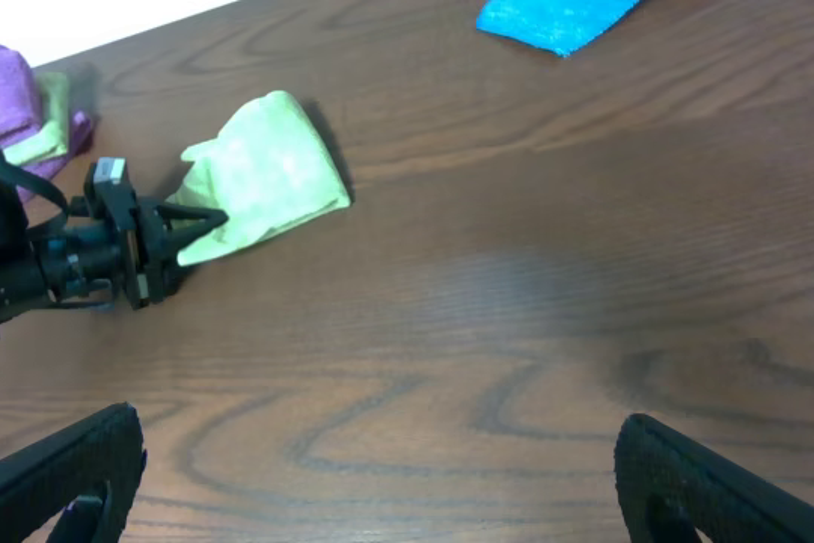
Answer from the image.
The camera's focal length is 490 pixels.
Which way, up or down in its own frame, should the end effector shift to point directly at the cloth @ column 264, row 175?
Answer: down
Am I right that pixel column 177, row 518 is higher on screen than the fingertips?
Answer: no
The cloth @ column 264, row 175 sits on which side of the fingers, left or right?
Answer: left
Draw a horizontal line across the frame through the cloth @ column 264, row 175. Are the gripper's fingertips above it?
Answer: no
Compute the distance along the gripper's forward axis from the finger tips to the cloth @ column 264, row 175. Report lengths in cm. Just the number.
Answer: 37
